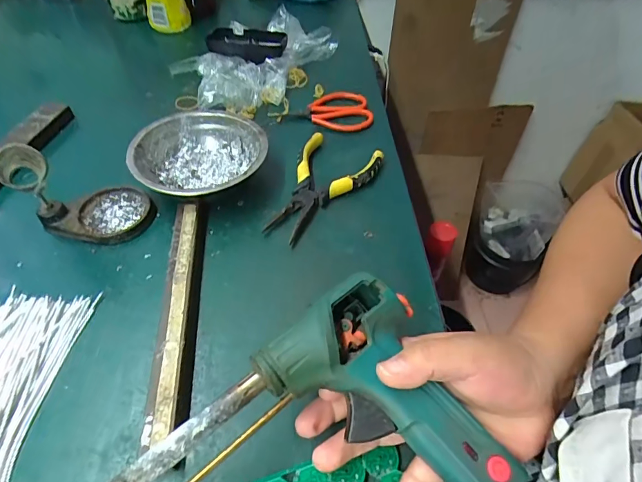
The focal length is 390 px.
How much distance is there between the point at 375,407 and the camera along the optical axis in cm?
21.6

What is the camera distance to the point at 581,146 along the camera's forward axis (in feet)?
2.999

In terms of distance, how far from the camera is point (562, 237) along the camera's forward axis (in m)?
0.307

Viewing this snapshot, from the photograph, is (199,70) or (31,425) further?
(199,70)

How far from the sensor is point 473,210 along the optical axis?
103.5cm

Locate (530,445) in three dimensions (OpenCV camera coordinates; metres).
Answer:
(0.118, 0.116, 0.223)

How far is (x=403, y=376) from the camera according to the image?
20.7 centimetres

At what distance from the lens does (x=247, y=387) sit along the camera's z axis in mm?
210

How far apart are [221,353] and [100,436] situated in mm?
88

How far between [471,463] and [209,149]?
36.6 cm

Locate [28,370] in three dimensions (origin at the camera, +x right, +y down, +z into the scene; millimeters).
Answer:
(-198, 88, 267)

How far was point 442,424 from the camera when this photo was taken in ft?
0.694

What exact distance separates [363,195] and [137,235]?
217 mm

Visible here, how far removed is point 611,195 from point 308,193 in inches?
9.83

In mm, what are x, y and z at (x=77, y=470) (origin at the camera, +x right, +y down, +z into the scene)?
(-147, 138, 237)

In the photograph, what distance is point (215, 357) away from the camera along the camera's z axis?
0.940 ft

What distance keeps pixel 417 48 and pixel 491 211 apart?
1.833 ft

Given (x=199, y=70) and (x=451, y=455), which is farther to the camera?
(x=199, y=70)

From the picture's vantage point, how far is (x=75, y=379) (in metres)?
0.271

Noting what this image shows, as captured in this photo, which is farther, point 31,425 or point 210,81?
point 210,81

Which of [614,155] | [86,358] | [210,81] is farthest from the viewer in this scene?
[614,155]

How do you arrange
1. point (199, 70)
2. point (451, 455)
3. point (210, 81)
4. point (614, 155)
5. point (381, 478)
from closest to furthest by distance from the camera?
point (451, 455) < point (381, 478) < point (210, 81) < point (199, 70) < point (614, 155)

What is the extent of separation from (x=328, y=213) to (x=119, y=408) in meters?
0.225
